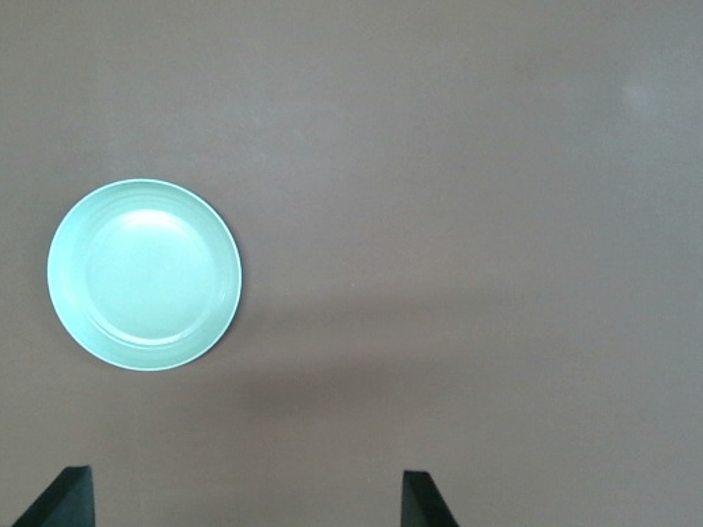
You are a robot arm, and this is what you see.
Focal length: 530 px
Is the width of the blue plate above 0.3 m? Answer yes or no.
No.

